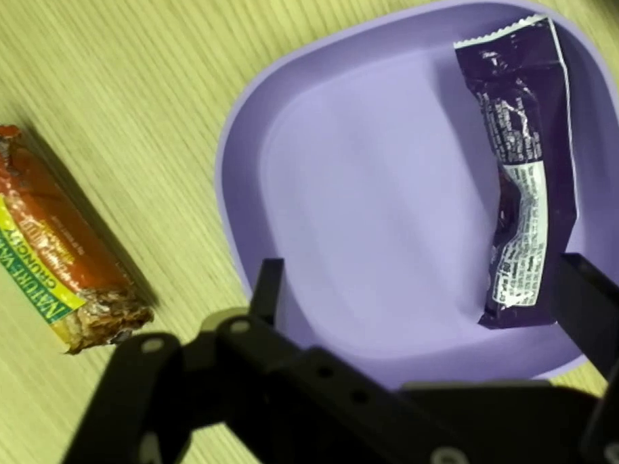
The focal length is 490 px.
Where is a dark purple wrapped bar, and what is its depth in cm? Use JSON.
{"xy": [518, 118], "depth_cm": 20.7}
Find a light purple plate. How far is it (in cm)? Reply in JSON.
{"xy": [362, 185], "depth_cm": 25.3}
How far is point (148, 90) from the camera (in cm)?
24.9
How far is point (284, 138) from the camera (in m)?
0.249
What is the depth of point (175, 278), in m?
0.269
